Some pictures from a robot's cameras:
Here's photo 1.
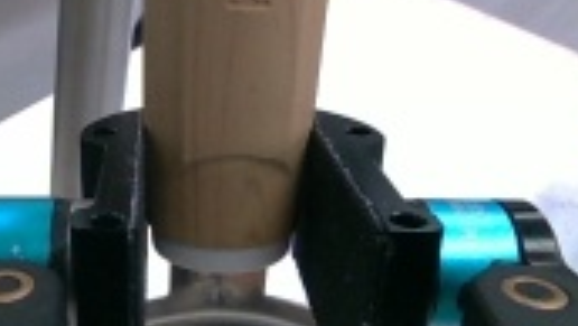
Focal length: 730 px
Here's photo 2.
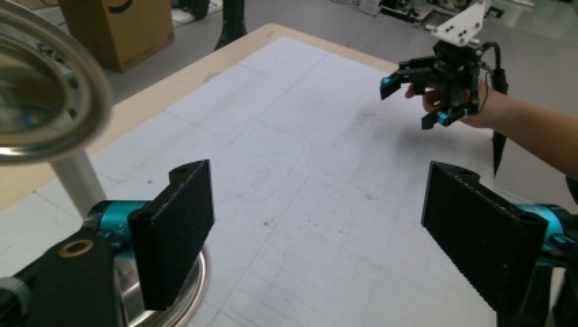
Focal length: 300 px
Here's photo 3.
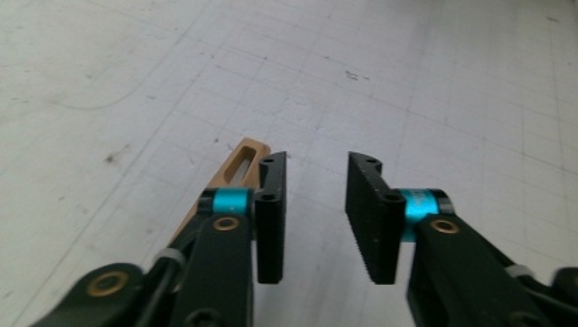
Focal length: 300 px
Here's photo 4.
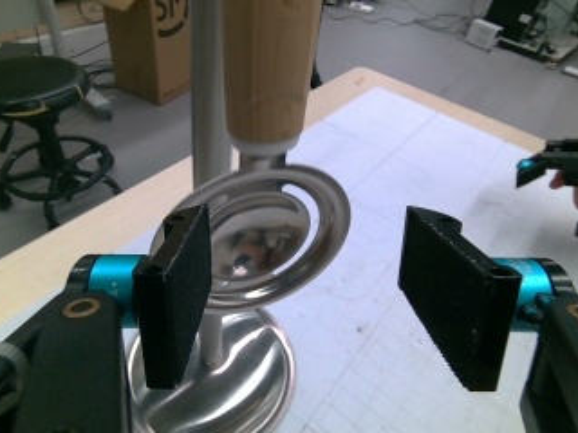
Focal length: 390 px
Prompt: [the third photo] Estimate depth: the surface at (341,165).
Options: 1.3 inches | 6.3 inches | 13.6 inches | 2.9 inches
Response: 6.3 inches

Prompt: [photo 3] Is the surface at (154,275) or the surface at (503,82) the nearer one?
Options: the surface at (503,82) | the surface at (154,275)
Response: the surface at (154,275)

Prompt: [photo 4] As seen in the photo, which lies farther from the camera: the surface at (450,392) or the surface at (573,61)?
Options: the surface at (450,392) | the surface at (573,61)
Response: the surface at (573,61)

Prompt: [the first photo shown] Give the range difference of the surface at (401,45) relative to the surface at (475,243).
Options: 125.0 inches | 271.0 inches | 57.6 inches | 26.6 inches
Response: 26.6 inches

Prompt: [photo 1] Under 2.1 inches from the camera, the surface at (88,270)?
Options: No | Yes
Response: No

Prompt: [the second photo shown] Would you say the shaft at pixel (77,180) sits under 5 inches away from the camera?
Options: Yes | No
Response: No

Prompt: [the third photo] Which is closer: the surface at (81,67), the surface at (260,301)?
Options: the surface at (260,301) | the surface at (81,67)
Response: the surface at (260,301)

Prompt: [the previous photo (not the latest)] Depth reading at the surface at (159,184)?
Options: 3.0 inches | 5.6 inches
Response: 5.6 inches

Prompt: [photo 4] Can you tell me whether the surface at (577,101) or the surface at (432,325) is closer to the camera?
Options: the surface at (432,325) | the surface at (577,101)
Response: the surface at (432,325)

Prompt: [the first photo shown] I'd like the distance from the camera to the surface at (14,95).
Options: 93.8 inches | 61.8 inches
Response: 61.8 inches

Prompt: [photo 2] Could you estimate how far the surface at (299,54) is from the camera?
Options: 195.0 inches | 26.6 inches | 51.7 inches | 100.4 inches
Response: 26.6 inches

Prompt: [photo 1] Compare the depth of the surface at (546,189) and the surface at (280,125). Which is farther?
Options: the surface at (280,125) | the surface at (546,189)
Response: the surface at (546,189)

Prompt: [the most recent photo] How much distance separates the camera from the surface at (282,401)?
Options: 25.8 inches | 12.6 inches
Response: 12.6 inches

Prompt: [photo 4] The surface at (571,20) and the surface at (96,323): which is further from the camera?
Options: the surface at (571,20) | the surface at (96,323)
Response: the surface at (571,20)

